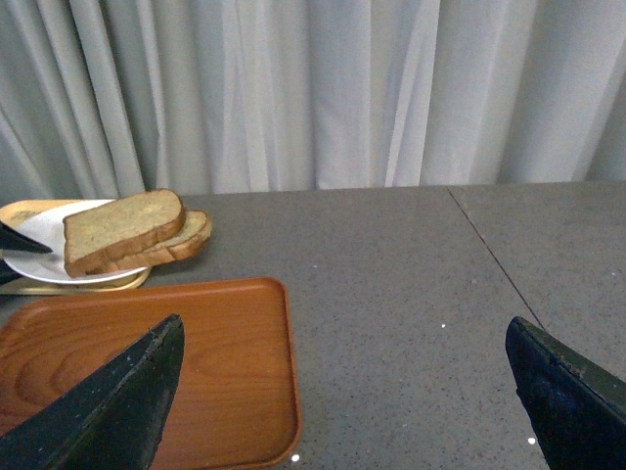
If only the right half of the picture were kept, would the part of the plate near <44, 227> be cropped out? yes
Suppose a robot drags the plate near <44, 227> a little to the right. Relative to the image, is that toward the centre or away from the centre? toward the centre
